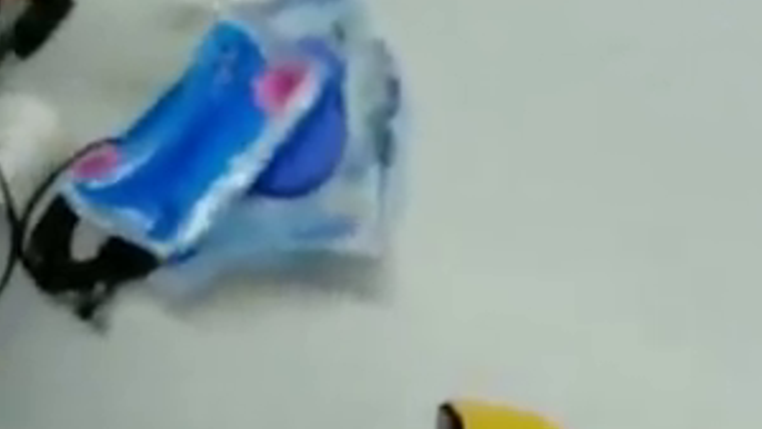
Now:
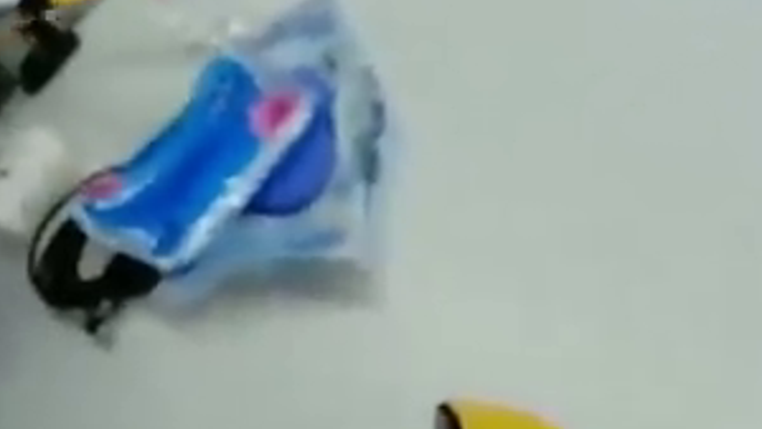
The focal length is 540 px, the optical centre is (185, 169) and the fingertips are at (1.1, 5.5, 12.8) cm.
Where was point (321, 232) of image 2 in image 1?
[330, 219]
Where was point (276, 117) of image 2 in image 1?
[283, 90]
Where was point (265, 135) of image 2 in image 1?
[271, 110]
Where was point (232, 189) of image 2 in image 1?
[236, 168]
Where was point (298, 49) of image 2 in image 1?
[304, 17]
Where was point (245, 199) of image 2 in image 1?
[249, 179]
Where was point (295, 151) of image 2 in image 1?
[303, 128]
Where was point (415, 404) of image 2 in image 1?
[419, 400]
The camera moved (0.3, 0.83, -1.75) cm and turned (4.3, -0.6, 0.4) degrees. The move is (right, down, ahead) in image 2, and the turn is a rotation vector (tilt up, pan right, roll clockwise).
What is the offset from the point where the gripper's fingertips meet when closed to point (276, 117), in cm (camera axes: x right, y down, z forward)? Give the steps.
Same point in image 1: (283, 90)
Lens distortion: small
With the camera's turn undone = (283, 90) rotated by (-4.3, 0.6, -0.4) degrees = (288, 130)
Disparity in y = 130 - 117 = 13 px
Pixels from centre = 130 - 169 = -39 px
Depth = (focal length * move down - pixels from centre * move ahead) / disparity = (540 * 0.83 - (-39) * (-1.75)) / 13 = (448.2 - 68.25) / 13 = 379.95 / 13 = 29.2 cm
Right of the camera = (x - centre x) * depth / focal length = (276 - 185) * 29.2 / 540 = 4.9 cm
Down from the camera = (y - centre y) * depth / focal length = (117 - 169) * 29.2 / 540 = -2.8 cm
Offset = (right, down, depth) - fingertips = (4.9, -2.8, 29.2) - (1.1, 5.5, 12.8) = (3.8, -8.3, 16.4) cm
Between the fingers? no
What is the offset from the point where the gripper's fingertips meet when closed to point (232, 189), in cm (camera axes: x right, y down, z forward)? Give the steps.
Same point in image 1: (236, 168)
Lens distortion: small
With the camera's turn undone = (236, 168) rotated by (-4.3, 0.6, -0.4) degrees = (242, 208)
Disparity in y = 208 - 189 = 19 px
Pixels from centre = 208 - 169 = 39 px
Depth = (focal length * move down - pixels from centre * move ahead) / disparity = (540 * 0.83 - 39 * (-1.75)) / 19 = (448.2 - (-68.25)) / 19 = 516.45 / 19 = 27.2 cm
Right of the camera = (x - centre x) * depth / focal length = (232 - 185) * 27.2 / 540 = 2.4 cm
Down from the camera = (y - centre y) * depth / focal length = (189 - 169) * 27.2 / 540 = 1.0 cm
Offset = (right, down, depth) - fingertips = (2.4, 1.0, 27.2) - (1.1, 5.5, 12.8) = (1.3, -4.5, 14.4) cm
Between the fingers? no
